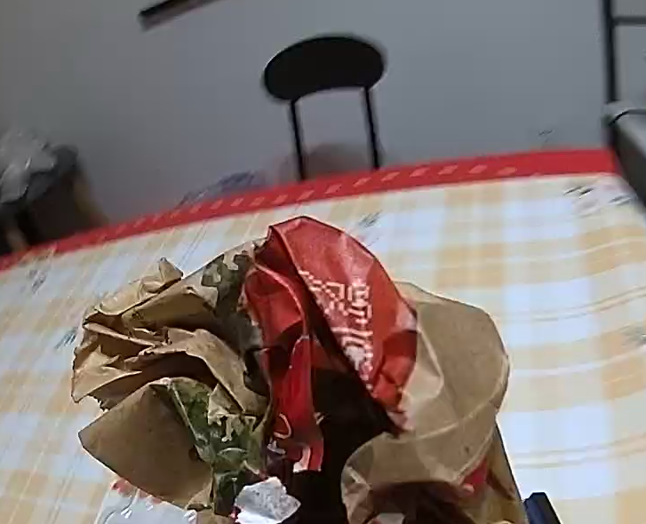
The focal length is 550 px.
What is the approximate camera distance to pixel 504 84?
1.23 m

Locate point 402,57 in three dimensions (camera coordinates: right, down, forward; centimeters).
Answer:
(17.0, -48.9, 122.1)

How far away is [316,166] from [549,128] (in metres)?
0.60

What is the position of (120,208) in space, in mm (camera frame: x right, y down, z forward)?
(-587, -172, 1511)

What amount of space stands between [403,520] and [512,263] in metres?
0.30

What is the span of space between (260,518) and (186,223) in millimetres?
507

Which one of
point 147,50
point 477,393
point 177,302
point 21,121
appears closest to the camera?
point 477,393

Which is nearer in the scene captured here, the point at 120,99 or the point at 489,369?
the point at 489,369

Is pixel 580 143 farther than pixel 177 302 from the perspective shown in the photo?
Yes

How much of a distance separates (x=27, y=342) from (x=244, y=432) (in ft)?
1.62

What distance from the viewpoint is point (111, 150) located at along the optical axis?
1.41m

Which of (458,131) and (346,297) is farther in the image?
(458,131)

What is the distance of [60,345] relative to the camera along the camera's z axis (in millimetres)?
479

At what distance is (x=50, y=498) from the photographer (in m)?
0.33

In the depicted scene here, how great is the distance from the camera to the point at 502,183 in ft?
1.47

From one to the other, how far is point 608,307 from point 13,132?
53.29 inches

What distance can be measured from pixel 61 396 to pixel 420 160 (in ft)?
3.70

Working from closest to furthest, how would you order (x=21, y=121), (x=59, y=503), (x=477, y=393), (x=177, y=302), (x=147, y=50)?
(x=477, y=393)
(x=177, y=302)
(x=59, y=503)
(x=147, y=50)
(x=21, y=121)

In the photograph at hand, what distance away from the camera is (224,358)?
0.383ft

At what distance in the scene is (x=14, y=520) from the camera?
0.32m

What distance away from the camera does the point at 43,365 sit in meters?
0.46

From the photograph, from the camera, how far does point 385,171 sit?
525 millimetres

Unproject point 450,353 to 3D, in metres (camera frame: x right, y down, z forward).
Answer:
(0.024, 0.017, 0.101)
